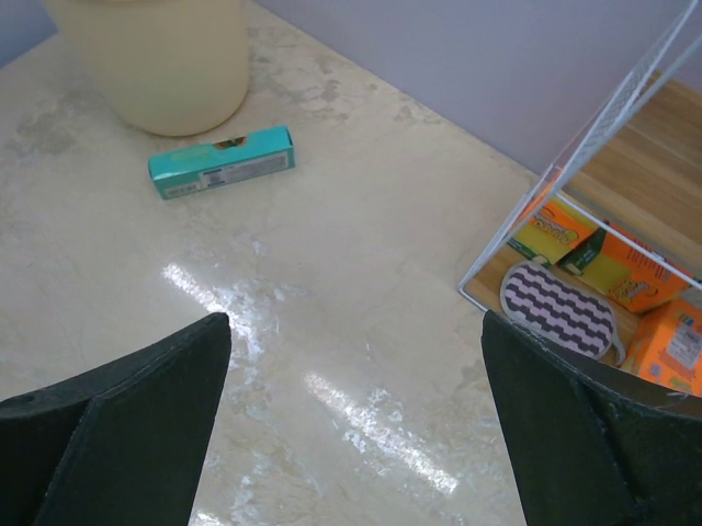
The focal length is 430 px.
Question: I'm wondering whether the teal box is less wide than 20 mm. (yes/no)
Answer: no

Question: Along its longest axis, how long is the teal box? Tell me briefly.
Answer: In the real world, the longest dimension of the teal box is about 186 mm.

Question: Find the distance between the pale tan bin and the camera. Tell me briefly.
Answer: From the viewpoint of this photo, the pale tan bin is 487 mm away.

